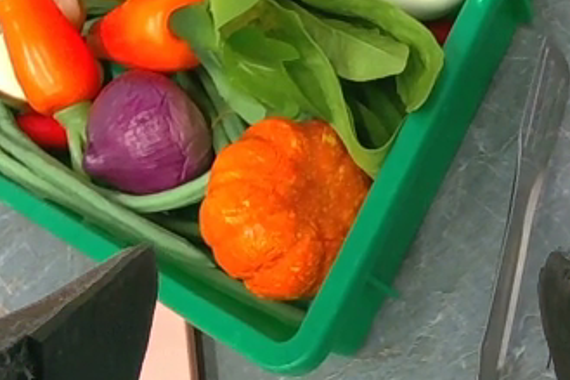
[request] The pumpkin at pixel (285, 186) — how far ahead of the fingertips along the approach axis (millimeters)? Return JSON.
[reply] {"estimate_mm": 91}
[request] Could you tell me how far to the left or right the pumpkin at pixel (285, 186) is from the fingers (millimeters)? Return JSON. Use signs: + is right.
[reply] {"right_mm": -24}
